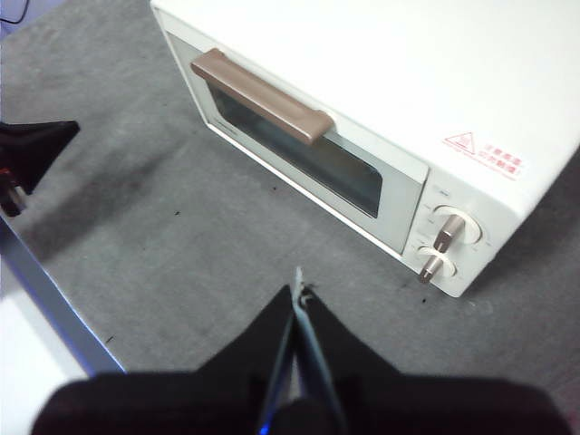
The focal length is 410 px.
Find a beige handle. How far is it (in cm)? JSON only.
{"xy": [303, 122], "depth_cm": 29.8}
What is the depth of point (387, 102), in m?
0.288
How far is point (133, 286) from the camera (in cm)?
46.0
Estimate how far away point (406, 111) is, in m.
0.283
